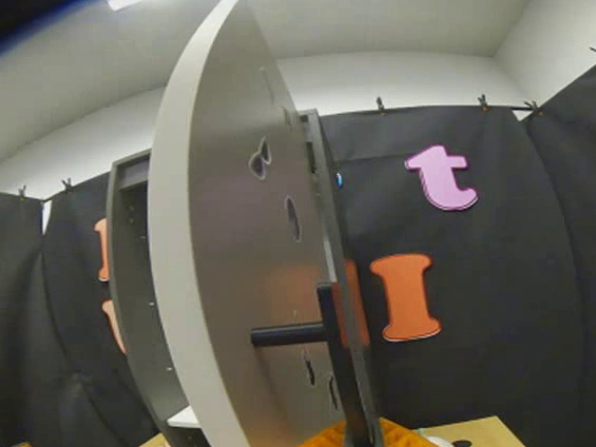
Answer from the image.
Need depth of the surface at (496, 98) from the camera.
Roughly 93.9 centimetres

Let me know the depth of the surface at (487, 192).
Roughly 83.3 centimetres

what depth is the surface at (357, 412) at
Roughly 10.2 centimetres

the camera and the surface at (417, 265) less than 200 centimetres apart? Return a boolean.
True

The surface at (357, 412) is how far from the surface at (119, 363)?
Roughly 127.9 centimetres

Depth of the surface at (392, 414) from the viewer?
Roughly 74.8 centimetres

